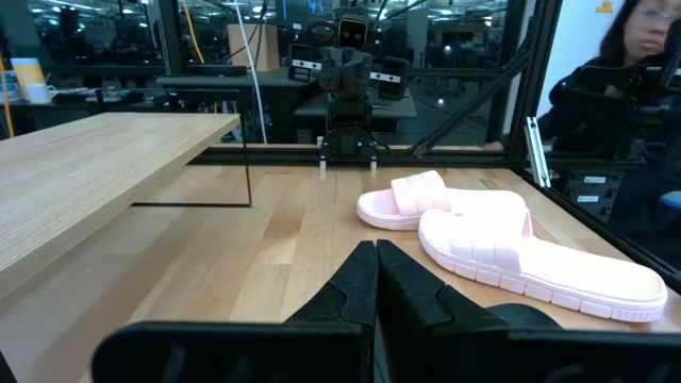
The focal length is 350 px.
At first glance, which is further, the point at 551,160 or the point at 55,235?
the point at 551,160

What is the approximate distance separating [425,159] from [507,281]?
0.440 meters

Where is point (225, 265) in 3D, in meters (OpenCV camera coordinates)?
(-0.142, 0.084, 0.412)

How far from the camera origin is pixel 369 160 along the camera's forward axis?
2.443 feet

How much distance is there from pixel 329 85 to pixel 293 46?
3.35 inches

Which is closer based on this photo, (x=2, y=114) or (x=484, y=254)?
(x=484, y=254)

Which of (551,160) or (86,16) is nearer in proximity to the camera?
(551,160)

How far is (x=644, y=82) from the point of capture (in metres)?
0.688

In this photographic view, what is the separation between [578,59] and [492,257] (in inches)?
24.35

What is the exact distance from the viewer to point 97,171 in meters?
0.273

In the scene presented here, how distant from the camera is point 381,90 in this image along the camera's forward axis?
567mm

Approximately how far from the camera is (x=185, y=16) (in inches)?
46.68

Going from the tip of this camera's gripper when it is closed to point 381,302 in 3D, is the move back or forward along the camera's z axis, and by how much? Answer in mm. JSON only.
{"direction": "back", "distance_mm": 23}

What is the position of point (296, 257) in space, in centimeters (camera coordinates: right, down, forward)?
(-5.9, 7.8, 43.0)

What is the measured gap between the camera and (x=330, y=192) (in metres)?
0.629

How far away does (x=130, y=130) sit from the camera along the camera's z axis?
405 millimetres

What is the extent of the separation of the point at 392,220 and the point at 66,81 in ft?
8.926

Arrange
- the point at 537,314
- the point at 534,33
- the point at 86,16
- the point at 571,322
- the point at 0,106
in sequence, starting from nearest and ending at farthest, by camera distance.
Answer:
the point at 537,314
the point at 571,322
the point at 534,33
the point at 0,106
the point at 86,16

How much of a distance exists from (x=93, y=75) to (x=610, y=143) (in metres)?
2.886

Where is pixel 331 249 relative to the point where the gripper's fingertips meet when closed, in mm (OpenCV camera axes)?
(-26, 51, 341)

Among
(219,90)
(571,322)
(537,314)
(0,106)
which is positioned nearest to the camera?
(537,314)

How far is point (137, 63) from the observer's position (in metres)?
2.482

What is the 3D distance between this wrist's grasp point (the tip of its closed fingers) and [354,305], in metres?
0.047

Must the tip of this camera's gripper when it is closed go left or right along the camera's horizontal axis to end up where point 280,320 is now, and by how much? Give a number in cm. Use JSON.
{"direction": "left", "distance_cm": 7.1}

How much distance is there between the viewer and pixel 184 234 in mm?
479

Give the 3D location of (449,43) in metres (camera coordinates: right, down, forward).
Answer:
(0.656, -0.945, 2.123)

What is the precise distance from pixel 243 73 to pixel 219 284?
90.3cm
